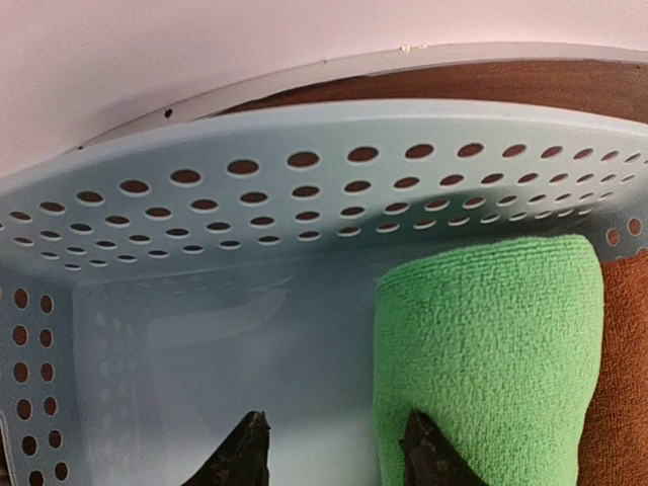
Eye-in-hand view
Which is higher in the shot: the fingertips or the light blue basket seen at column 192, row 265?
the light blue basket seen at column 192, row 265
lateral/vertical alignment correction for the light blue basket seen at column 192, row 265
60 millimetres to the left / 27 millimetres up
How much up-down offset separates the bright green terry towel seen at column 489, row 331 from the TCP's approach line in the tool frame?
36 millimetres up
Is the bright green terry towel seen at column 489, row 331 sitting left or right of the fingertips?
right
